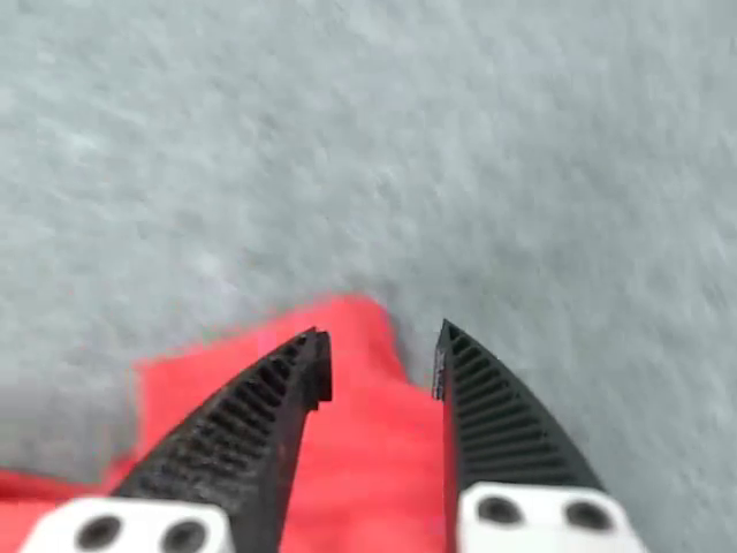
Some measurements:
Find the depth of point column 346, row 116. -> 0.230 m
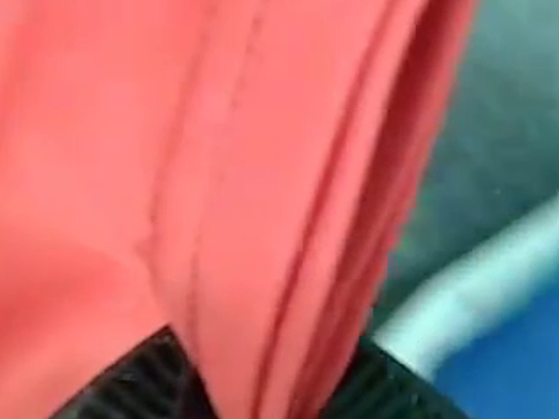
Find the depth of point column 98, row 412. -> 0.099 m
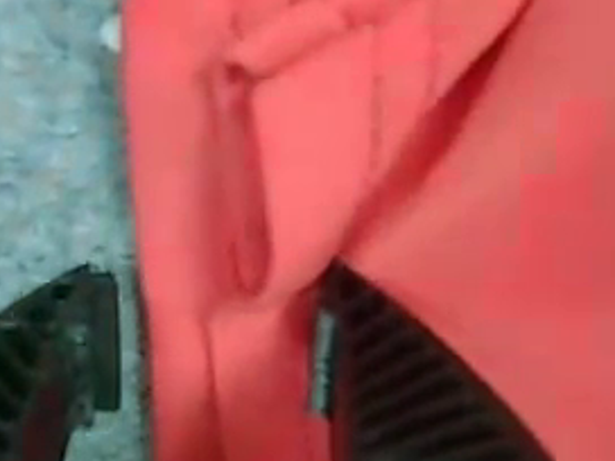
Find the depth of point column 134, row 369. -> 0.125 m
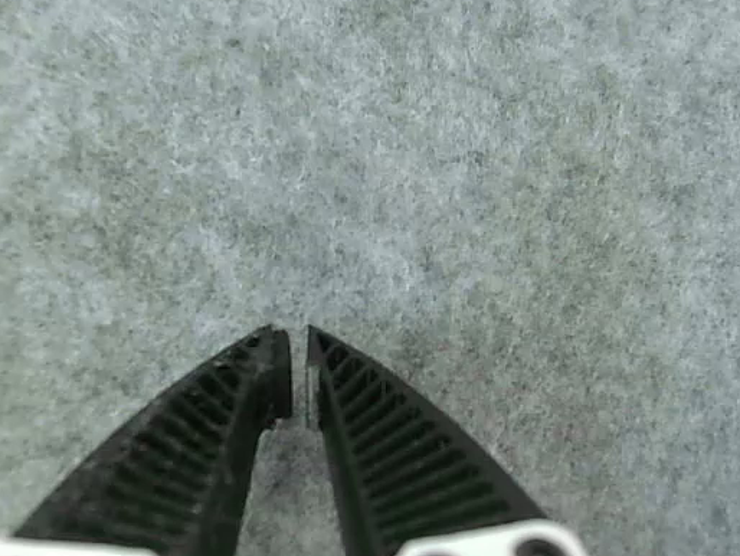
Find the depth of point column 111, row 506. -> 0.084 m
